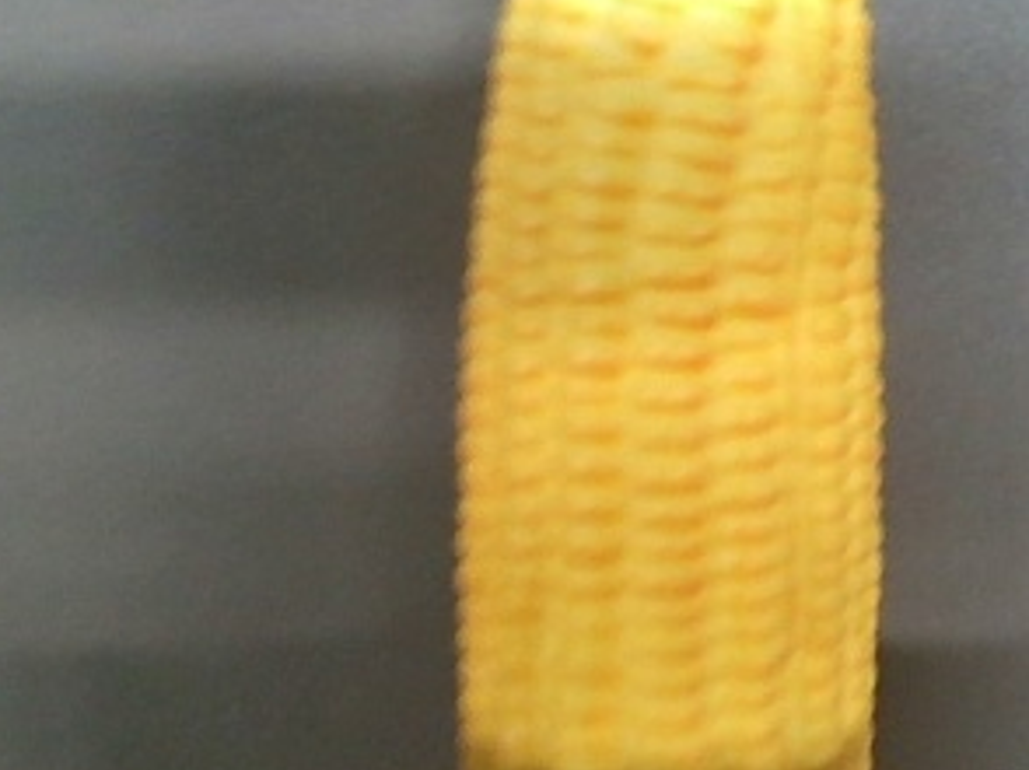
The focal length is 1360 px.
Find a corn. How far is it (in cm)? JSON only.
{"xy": [673, 243], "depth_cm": 13.7}
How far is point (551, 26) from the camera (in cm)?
13.7
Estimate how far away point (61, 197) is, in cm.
16.7
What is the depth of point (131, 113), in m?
0.17
